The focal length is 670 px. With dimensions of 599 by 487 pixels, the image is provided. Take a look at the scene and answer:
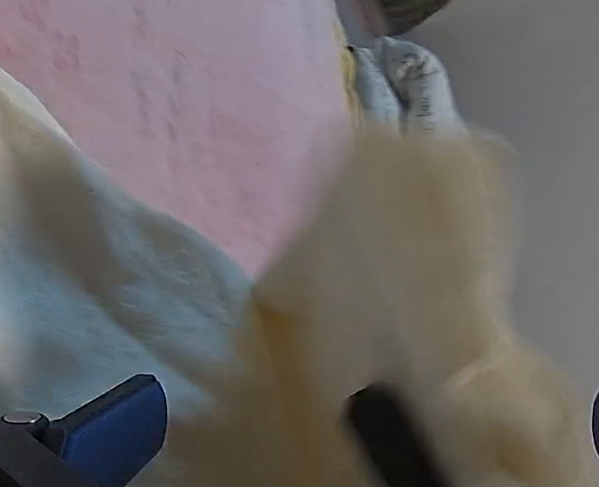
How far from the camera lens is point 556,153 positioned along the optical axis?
2.224 meters

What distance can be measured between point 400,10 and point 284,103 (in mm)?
1970

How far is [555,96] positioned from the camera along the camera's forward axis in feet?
7.466

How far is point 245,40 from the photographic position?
1.485 feet

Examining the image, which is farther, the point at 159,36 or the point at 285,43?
the point at 285,43

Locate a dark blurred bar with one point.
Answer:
(406, 476)

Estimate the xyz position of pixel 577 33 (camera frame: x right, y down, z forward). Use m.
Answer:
(1.030, -0.793, 2.297)

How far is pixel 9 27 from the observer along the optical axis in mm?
202

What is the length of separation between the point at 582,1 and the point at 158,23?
8.029ft

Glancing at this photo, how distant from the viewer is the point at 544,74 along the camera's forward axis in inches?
90.95

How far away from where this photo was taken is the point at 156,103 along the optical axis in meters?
0.302

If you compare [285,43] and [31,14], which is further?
[285,43]

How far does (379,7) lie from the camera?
7.109 feet

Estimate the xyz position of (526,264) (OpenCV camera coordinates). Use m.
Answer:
(0.753, 0.071, 2.163)

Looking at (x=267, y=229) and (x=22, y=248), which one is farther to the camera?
(x=267, y=229)

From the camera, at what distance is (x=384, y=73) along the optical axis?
114.7cm

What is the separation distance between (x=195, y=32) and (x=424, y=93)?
0.812 meters

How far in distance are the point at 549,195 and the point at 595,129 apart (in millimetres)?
307
